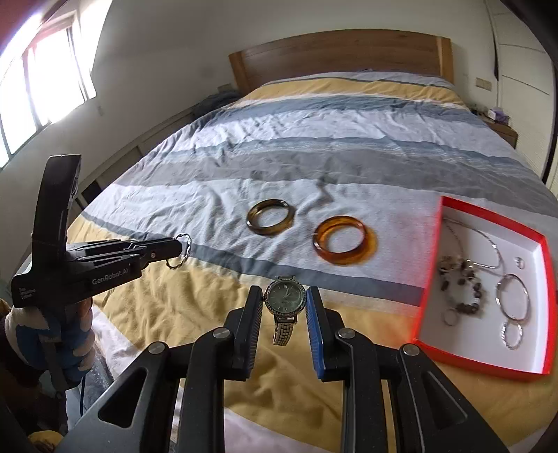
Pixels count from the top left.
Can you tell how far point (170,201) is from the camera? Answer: 0.463 m
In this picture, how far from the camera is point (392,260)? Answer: 0.233 m
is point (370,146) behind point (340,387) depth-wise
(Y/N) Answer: Y
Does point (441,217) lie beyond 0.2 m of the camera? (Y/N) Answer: Y
